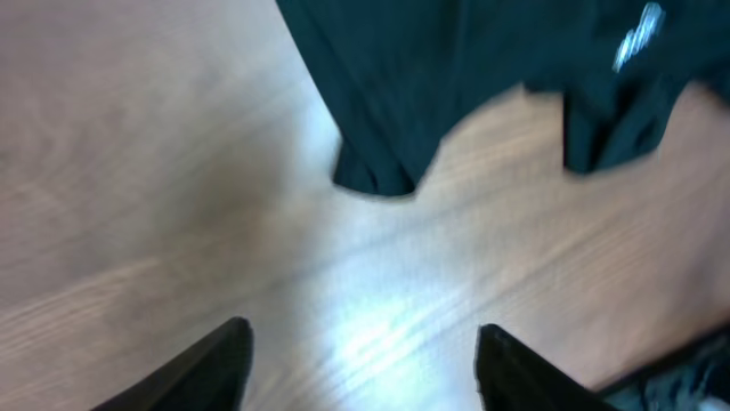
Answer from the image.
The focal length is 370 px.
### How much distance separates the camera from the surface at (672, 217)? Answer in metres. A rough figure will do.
0.43 metres

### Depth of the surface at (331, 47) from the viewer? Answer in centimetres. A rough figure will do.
32 centimetres

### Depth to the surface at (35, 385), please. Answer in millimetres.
330 millimetres

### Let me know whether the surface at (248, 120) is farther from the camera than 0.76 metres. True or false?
False

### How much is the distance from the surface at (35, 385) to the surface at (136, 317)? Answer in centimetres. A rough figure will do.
10 centimetres

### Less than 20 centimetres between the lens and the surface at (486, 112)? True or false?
False

